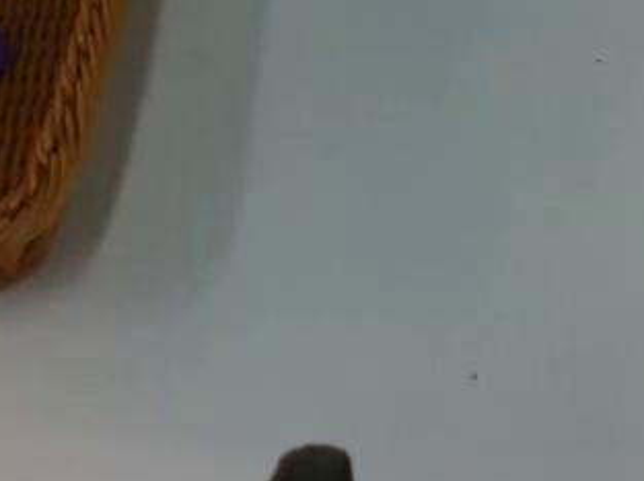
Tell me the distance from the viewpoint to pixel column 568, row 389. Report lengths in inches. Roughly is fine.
17 in
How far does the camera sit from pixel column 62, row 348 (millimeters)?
464 mm
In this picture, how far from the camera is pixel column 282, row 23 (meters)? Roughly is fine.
0.56 m
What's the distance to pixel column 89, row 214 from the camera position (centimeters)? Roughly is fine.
50 cm
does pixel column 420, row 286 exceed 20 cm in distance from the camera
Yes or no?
yes
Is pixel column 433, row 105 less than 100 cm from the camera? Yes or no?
yes
